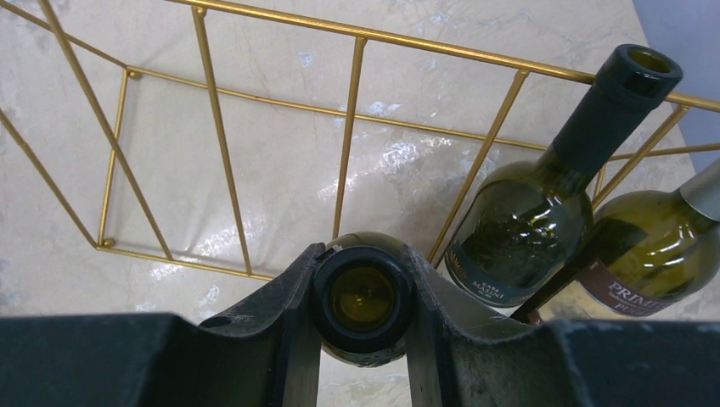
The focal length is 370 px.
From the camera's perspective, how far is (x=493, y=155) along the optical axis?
39.2 cm

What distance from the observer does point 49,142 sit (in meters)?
0.396

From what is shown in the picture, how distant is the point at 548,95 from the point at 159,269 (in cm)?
46.2

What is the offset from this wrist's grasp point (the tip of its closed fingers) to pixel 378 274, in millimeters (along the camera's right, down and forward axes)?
(6, -4, -26)

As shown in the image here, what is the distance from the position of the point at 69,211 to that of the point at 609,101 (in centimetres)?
43.1

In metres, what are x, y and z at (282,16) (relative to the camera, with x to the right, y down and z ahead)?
(-0.042, -0.095, 0.181)

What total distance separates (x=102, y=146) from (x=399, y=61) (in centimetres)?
33.3

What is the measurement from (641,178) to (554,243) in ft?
0.839

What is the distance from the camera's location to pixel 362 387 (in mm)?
414

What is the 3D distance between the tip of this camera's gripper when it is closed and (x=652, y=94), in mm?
144

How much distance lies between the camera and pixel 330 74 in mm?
389

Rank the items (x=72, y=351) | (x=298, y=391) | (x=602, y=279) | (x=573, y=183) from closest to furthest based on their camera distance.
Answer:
(x=72, y=351) → (x=298, y=391) → (x=573, y=183) → (x=602, y=279)

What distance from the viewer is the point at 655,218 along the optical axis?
0.725ft

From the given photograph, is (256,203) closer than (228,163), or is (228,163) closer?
(228,163)

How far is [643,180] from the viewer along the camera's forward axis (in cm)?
39.2

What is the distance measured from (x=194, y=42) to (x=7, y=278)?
1.102 feet

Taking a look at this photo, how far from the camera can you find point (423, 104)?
39.0 centimetres

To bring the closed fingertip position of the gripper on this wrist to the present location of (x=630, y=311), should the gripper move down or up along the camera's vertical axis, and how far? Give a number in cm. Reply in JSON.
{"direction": "down", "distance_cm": 4.3}

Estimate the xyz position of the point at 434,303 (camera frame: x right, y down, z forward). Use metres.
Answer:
(0.016, 0.023, 0.090)

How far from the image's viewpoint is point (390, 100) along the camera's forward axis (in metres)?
0.390

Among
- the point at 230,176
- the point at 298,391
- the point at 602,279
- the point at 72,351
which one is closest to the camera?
the point at 72,351

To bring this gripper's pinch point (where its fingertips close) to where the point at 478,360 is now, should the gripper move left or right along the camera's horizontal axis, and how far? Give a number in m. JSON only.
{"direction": "right", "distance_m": 0.019}

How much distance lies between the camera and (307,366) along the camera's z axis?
0.102 metres

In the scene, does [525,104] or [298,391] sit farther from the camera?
[525,104]

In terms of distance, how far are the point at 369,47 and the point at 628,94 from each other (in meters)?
0.281

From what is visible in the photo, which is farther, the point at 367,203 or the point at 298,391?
the point at 367,203

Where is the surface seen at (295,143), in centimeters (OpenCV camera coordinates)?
(-7.6, -6.9, 39.4)
